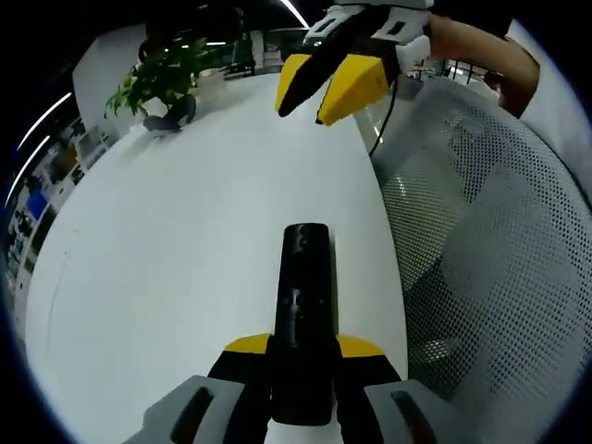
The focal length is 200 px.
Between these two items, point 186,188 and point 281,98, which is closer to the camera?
point 281,98

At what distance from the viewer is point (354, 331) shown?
12.8 cm

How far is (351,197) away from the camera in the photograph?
209mm

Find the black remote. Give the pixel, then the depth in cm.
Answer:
(303, 305), 12.0 cm

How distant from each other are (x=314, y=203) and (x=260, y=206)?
0.190 ft

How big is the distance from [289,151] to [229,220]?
0.15 meters

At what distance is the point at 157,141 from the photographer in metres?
0.37

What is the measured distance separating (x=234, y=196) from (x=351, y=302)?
0.17 meters

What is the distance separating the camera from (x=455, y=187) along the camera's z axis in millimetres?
144

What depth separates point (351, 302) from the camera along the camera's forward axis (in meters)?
0.14

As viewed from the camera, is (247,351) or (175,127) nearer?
(247,351)

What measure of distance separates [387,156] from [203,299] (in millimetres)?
269

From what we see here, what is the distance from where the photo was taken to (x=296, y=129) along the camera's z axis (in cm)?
32.1

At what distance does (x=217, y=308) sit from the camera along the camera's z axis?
13.9 cm

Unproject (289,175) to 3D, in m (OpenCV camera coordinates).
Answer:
(-0.020, -0.078, 0.234)

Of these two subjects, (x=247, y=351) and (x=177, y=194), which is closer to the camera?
(x=247, y=351)

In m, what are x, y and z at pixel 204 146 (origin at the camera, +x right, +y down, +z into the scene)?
(-0.191, -0.173, 0.304)

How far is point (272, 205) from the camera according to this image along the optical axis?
0.20 metres
